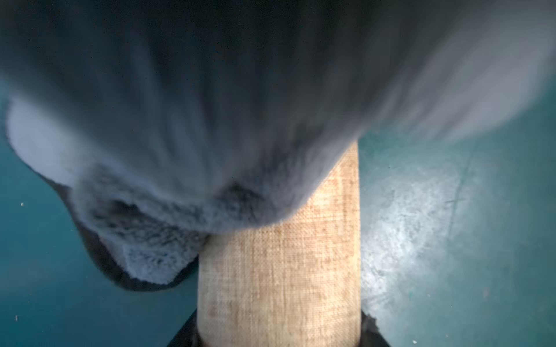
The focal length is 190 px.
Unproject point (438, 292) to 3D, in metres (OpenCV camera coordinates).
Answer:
(0.076, 0.051, 0.091)

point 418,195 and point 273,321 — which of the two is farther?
point 418,195

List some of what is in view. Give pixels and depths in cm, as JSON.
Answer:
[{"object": "tan woven eyeglass case", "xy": [279, 270], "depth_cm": 6.3}]

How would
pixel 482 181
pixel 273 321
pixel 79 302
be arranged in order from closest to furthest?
pixel 273 321
pixel 482 181
pixel 79 302

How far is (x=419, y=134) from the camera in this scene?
96mm

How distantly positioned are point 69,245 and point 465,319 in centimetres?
22.1

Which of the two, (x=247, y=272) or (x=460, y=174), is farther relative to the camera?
(x=460, y=174)

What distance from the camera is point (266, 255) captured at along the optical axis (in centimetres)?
6.3

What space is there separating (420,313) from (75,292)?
0.194 meters

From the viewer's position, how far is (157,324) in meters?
0.110

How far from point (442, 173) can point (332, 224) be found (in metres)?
0.070

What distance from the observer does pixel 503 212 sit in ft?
0.295

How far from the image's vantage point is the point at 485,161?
92 mm

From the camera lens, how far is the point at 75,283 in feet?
0.393

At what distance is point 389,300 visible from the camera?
9.4cm

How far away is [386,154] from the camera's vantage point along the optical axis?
98 millimetres

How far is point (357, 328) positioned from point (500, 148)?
10.2 cm

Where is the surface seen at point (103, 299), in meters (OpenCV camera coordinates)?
(-0.104, 0.069, 0.116)
